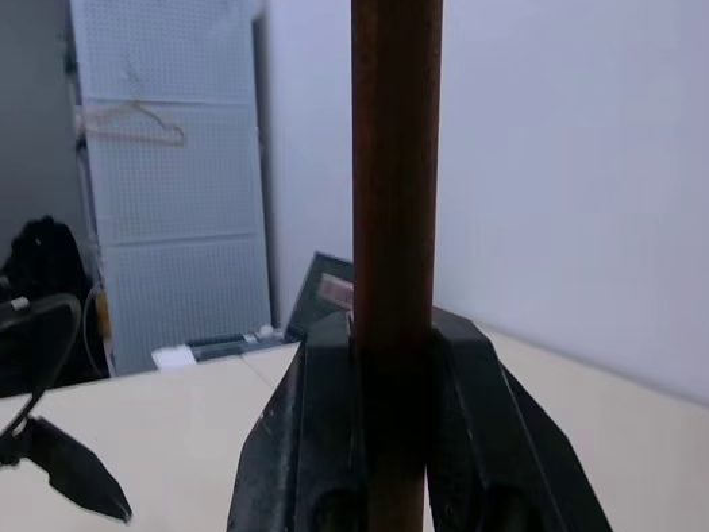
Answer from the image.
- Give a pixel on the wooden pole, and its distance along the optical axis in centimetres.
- column 397, row 158, 7.2 centimetres
